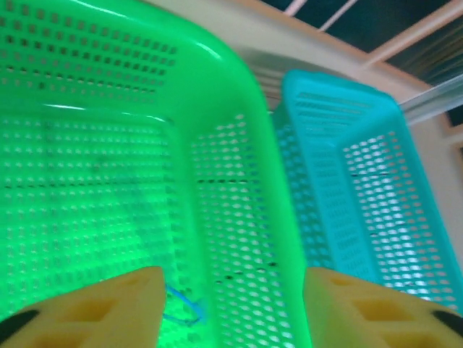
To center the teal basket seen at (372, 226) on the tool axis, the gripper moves 21.3 cm right and 18.9 cm down.
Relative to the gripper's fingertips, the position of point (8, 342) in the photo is lower.
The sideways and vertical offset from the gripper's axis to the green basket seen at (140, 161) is 8.5 cm left and 3.3 cm down.
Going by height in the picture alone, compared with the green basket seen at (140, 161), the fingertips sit lower.
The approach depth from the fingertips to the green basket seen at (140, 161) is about 17.3 cm.
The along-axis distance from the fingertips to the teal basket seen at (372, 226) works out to 28.5 cm.
